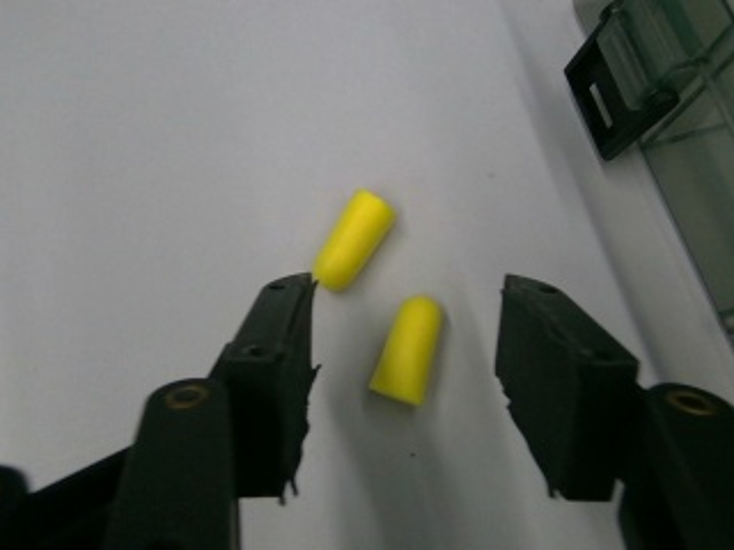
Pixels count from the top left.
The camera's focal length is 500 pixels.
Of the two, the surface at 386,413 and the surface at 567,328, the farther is the surface at 386,413.
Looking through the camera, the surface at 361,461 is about 0.116 metres away.
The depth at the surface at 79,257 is 0.132 metres.
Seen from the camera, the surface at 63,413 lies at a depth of 0.122 metres.
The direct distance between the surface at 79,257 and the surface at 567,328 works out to 0.122 metres.
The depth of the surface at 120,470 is 0.061 metres.
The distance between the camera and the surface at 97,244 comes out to 0.133 metres.
